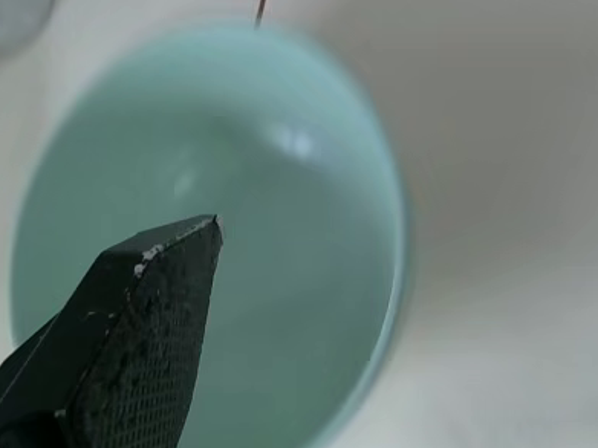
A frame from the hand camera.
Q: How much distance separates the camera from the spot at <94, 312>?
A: 2.7 in.
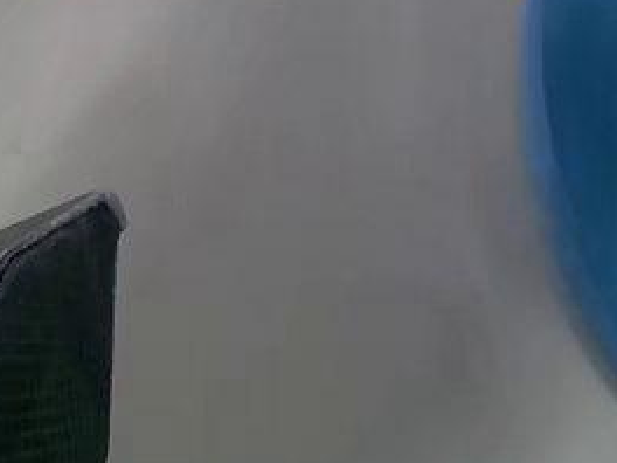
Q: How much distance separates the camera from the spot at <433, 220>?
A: 5.9 in.
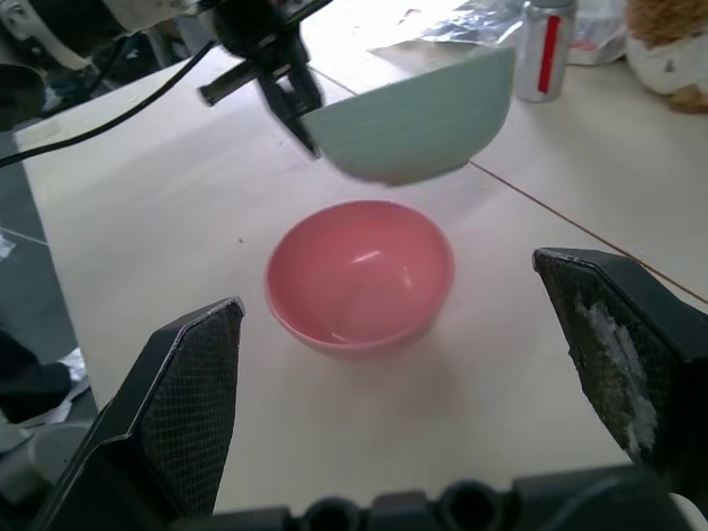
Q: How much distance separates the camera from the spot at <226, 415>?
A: 3.3 in.
